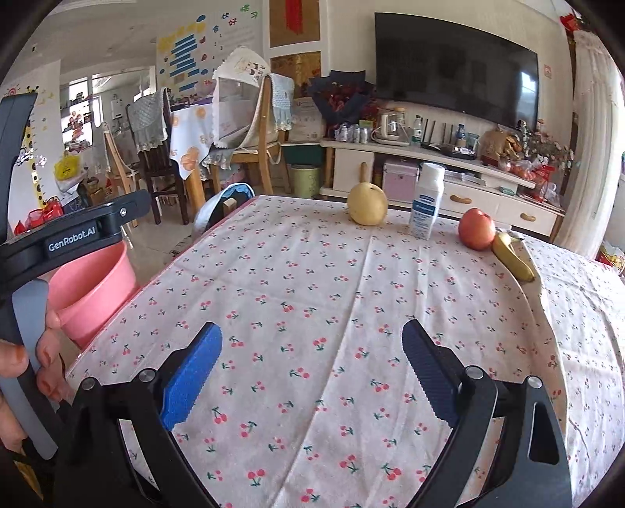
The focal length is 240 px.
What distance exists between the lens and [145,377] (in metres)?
0.063

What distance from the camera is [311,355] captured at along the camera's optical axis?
0.231 m

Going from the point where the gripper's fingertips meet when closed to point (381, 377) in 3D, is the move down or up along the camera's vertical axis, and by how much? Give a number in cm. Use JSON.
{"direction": "down", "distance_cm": 7.8}

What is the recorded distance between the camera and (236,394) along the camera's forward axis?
192mm

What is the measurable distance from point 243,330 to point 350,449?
0.560 feet

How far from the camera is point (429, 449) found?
13.8cm

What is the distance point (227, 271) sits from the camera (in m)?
0.344

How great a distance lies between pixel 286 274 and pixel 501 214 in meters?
1.541

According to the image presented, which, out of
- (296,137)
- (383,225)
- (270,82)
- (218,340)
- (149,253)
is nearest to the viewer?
(218,340)

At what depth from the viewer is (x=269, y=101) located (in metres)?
1.147

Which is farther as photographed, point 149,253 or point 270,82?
point 149,253

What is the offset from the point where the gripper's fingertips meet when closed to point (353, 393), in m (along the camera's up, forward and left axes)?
(-0.087, 0.065, -0.035)

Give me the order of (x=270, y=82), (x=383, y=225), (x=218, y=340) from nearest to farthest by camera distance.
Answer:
1. (x=218, y=340)
2. (x=383, y=225)
3. (x=270, y=82)

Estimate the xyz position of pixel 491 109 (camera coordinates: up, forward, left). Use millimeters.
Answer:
(1005, 1048, -1193)

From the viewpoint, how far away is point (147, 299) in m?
0.289

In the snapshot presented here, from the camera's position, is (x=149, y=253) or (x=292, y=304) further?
(x=149, y=253)

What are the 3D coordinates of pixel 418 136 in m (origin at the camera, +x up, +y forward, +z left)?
(0.813, 1.353, -0.694)

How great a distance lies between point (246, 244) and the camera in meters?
0.405

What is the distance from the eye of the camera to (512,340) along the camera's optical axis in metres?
0.215

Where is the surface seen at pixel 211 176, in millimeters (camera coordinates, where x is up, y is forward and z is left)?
(579, 1508, 715)

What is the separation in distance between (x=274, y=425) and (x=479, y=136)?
186.6 centimetres

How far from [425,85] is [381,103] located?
0.345 meters

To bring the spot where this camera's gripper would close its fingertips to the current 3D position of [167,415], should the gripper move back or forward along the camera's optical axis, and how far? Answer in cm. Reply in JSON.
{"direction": "back", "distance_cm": 7.4}

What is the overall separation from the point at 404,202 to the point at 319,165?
620mm

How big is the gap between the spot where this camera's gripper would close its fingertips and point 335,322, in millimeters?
144

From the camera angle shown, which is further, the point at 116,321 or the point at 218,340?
the point at 116,321

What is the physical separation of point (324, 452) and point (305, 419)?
0.117 ft
